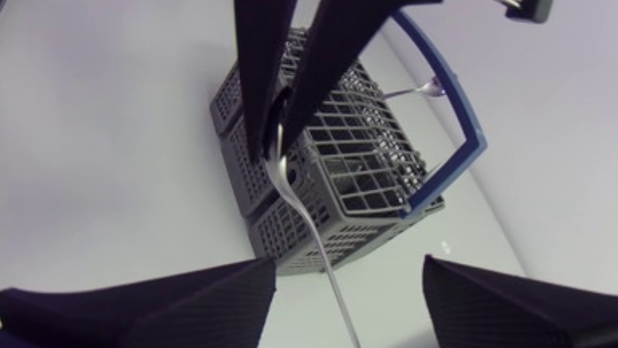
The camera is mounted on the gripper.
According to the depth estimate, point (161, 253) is 10.9 inches from the camera.
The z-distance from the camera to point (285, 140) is 4.8 inches.
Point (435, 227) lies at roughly 21.2 inches from the camera.
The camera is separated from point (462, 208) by 25.1 inches.
